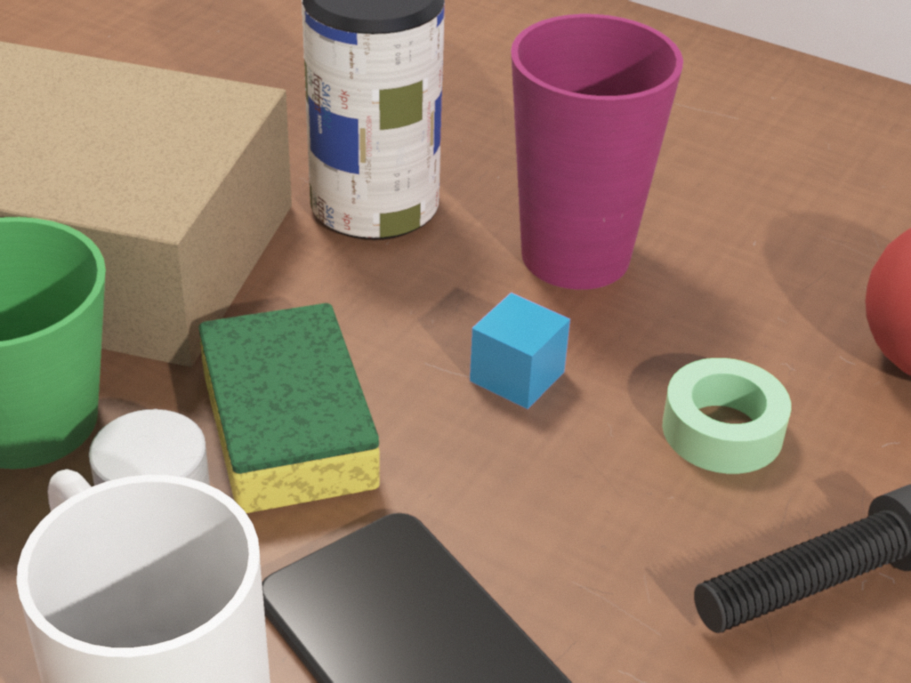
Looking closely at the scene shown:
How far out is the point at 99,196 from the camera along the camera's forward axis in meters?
0.627

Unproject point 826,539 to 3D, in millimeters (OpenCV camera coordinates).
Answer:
(141, 75, 550)

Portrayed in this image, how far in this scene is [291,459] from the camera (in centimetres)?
56.8

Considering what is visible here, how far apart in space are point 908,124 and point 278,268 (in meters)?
0.375

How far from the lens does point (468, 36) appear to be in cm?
88.8

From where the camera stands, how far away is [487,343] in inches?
24.68

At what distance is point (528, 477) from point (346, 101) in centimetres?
19.8

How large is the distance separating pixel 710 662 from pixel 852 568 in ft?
0.217

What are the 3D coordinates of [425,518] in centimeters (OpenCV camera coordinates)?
(-1.2, 7.1, 58.4)

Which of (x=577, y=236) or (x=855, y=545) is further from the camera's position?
(x=577, y=236)

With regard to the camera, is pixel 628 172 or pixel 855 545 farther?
pixel 628 172

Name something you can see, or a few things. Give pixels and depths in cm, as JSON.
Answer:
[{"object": "sponge", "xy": [288, 407], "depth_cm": 58.8}, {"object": "can", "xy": [374, 113], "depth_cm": 67.3}]

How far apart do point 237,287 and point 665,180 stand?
241mm

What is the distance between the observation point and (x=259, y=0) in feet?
3.000

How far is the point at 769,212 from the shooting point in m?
0.755

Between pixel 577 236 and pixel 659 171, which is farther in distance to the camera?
pixel 659 171

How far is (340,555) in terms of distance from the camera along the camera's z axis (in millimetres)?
557

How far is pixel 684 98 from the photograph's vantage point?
2.755 feet
